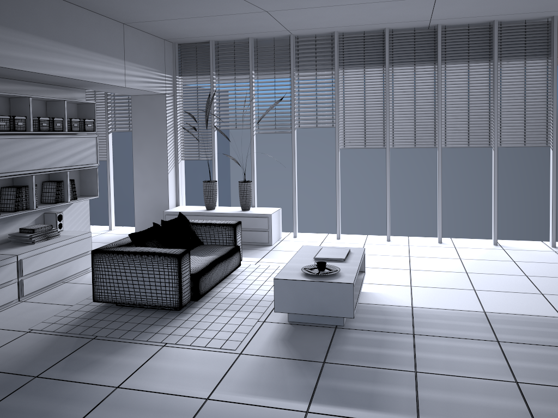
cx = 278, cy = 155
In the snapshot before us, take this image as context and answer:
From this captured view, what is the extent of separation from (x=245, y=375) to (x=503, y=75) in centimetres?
538

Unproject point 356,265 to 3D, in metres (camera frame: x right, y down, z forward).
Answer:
(0.69, 0.98, 4.26)

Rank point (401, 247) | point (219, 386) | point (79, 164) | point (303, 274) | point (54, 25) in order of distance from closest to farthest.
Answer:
point (219, 386) < point (303, 274) < point (54, 25) < point (79, 164) < point (401, 247)

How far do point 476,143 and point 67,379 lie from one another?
5.69m

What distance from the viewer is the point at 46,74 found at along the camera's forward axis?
16.2 feet

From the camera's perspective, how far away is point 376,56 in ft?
22.9

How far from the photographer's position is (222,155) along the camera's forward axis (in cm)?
1994

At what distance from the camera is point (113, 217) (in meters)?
8.14

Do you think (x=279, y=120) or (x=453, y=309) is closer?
(x=453, y=309)

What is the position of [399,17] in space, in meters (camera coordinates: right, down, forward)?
(1.57, -1.79, 6.23)

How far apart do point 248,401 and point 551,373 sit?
195cm

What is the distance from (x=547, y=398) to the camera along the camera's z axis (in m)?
2.80

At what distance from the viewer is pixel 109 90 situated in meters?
6.71

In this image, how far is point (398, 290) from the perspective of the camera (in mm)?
4763

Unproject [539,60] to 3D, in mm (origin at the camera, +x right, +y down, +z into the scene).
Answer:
(3494, -1281, 6436)

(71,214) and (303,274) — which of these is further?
(71,214)

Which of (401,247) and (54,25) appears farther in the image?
(401,247)

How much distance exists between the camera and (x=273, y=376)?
3.10m

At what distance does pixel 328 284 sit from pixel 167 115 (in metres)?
4.53

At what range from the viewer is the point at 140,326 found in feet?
13.0

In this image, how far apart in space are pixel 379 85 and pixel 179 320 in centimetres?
444

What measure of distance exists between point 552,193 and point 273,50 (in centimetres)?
438

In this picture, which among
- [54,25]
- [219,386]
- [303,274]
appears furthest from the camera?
[54,25]
